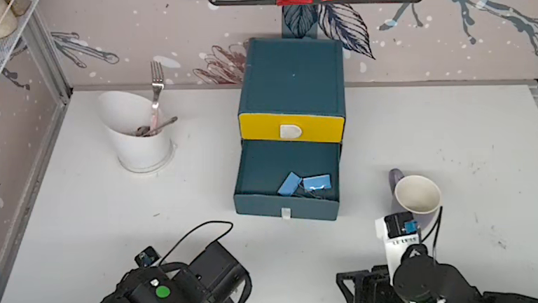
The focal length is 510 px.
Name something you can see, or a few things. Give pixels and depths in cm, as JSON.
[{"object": "yellow drawer", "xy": [259, 127], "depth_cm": 90.1}, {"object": "white utensil cup", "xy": [150, 149], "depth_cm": 102.6}, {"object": "metal fork", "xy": [158, 72], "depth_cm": 104.3}]
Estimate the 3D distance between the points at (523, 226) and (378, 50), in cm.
50.2
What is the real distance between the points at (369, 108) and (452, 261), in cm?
40.1
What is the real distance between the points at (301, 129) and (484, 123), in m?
0.507
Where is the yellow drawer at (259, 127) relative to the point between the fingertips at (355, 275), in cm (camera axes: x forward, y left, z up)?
14.2, 14.9, 22.1
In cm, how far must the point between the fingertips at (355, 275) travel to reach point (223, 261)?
22.9
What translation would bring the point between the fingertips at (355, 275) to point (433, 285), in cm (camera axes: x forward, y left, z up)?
-21.9, -5.0, 5.2
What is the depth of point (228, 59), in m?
1.226
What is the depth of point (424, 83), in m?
1.264
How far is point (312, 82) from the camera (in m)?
0.929
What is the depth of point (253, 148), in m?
1.001
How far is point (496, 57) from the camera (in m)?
1.229
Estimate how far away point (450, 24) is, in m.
1.172
